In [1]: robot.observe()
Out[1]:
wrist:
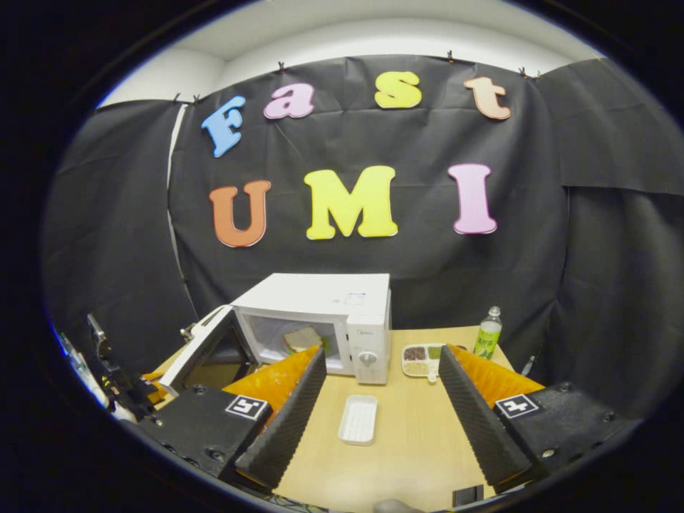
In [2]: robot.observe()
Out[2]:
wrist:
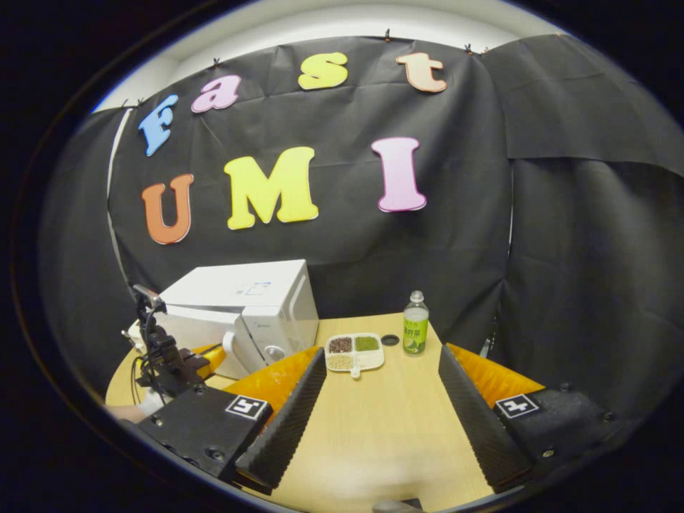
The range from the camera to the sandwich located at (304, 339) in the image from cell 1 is 66 cm.
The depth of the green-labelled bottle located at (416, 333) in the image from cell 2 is 50 cm.
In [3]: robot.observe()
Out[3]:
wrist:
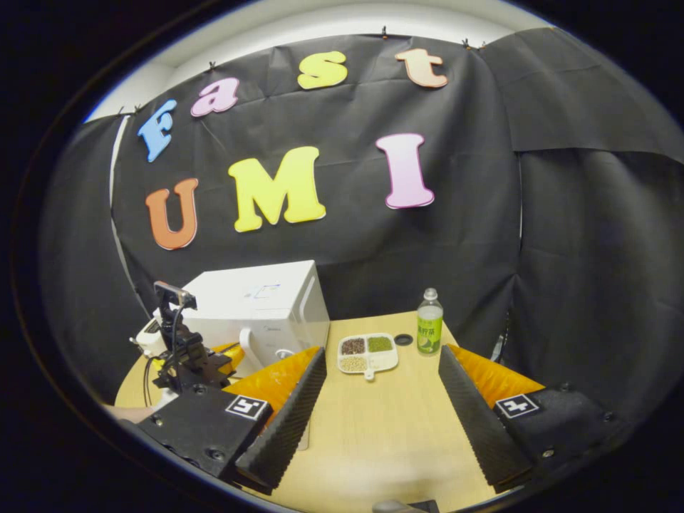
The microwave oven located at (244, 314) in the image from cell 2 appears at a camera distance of 40 cm.
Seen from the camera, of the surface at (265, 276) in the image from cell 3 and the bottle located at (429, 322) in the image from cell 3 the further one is the surface at (265, 276) in the image from cell 3.
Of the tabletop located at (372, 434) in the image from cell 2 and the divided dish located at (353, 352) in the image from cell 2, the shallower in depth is the tabletop.
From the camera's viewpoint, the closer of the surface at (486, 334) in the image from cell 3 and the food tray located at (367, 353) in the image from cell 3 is the food tray located at (367, 353) in the image from cell 3.
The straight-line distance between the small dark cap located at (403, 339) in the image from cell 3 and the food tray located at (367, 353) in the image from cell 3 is 12 cm.
